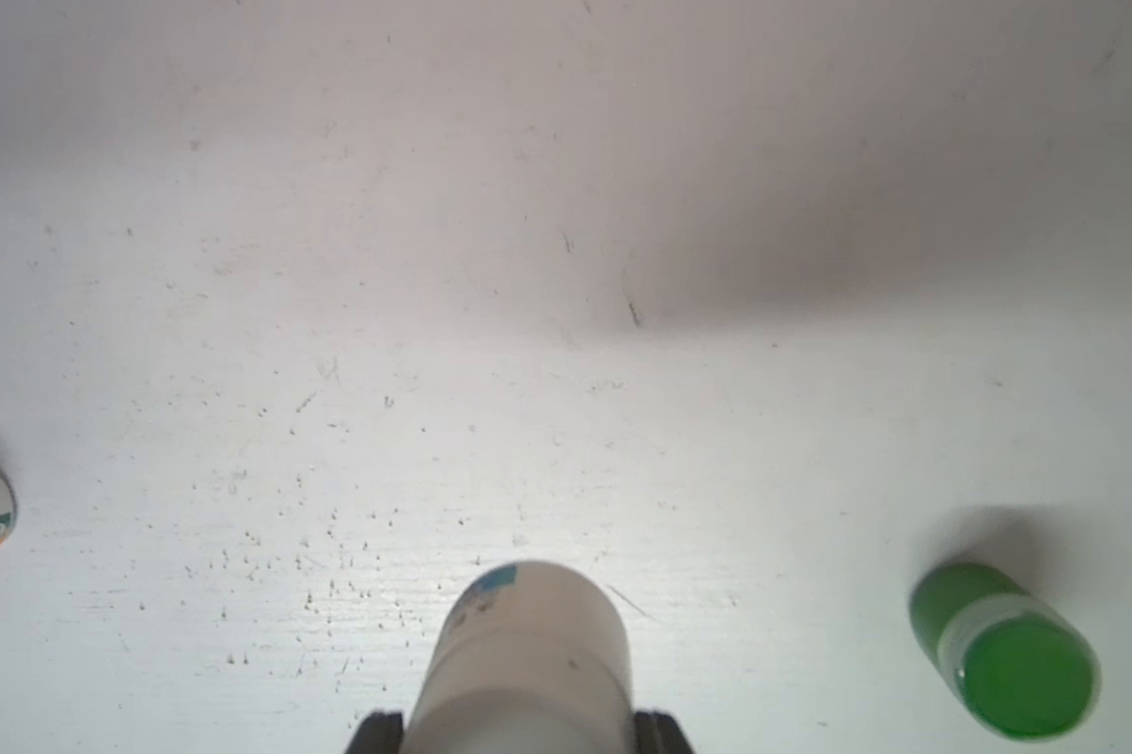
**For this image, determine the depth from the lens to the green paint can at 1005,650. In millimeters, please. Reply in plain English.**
Relative to the camera, the green paint can at 1005,650 sits at a depth of 170 mm.

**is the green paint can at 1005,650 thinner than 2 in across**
Yes.

